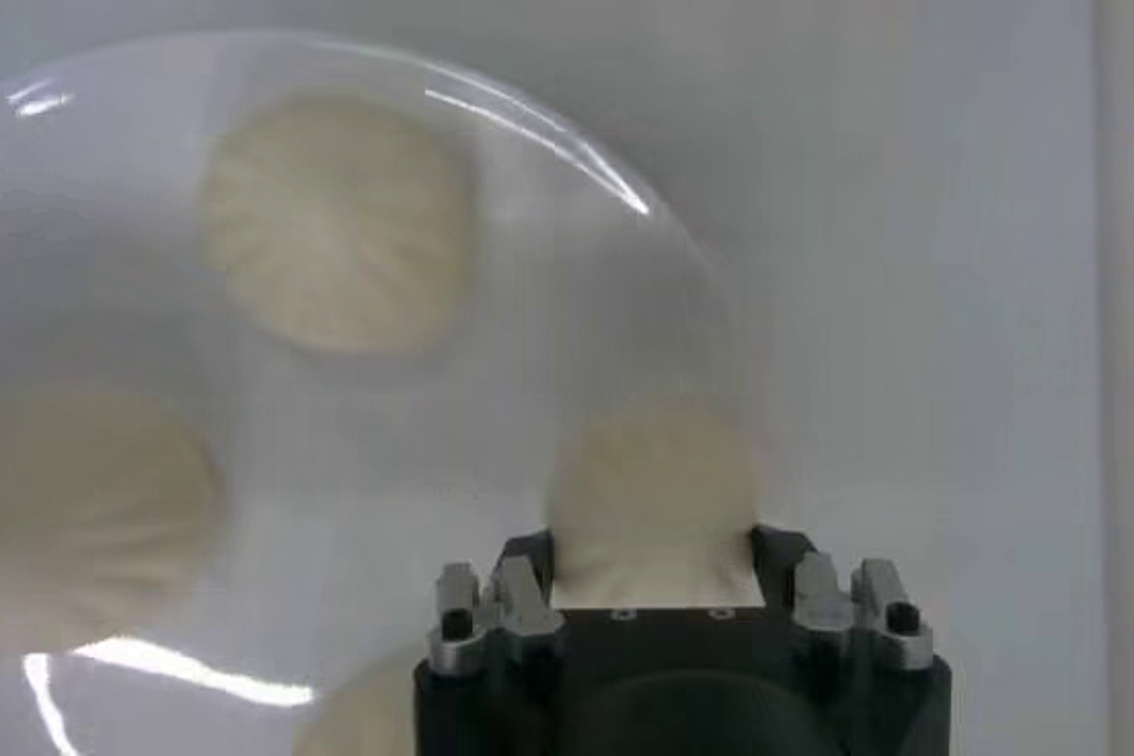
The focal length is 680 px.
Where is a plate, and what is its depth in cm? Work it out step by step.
Pixel: (385, 455)
Edges: (354, 44), (354, 674)
Span in the image = 674 − 44 = 630 px
Actual span ≈ 20.8 cm
Depth = focal length × actual span ÷ span in the image = 680 × 20.8 ÷ 630 = 22.5 cm
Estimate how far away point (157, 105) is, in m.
0.202
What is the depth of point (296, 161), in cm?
21.5
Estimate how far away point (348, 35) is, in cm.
23.5
